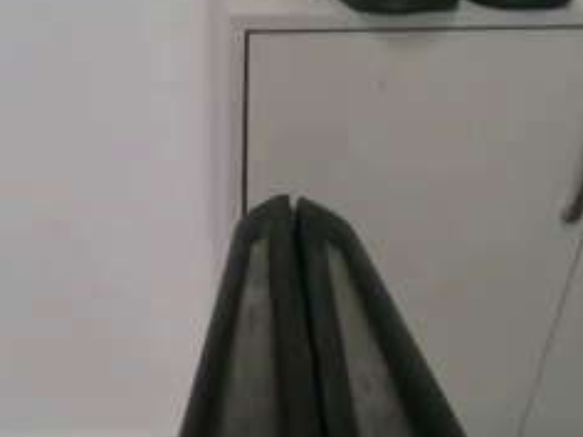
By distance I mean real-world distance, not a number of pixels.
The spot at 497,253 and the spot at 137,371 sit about 500 millimeters from each other.
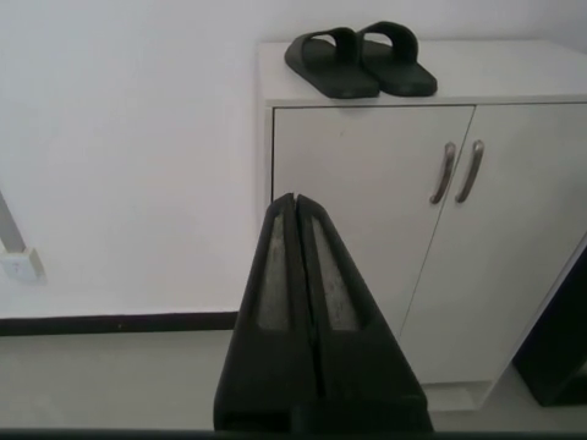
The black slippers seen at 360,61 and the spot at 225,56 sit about 247 millimeters from each other.
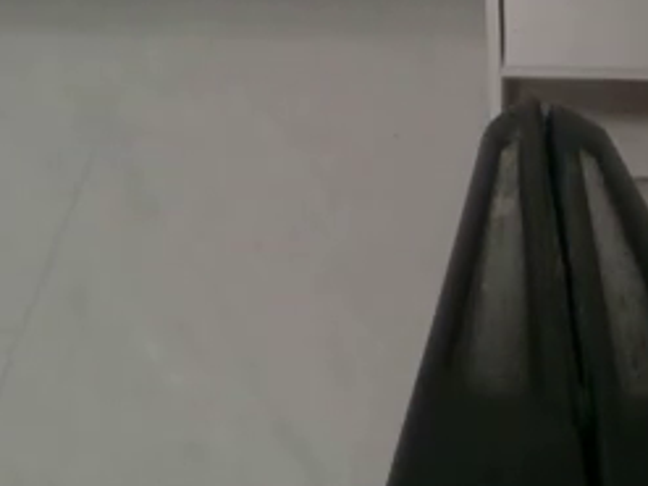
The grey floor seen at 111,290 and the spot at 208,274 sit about 75 millimeters from each other.
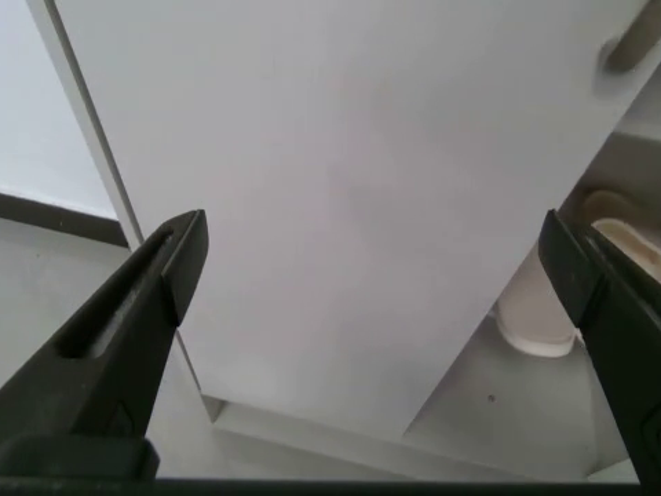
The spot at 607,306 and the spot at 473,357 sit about 510 millimeters from each other.
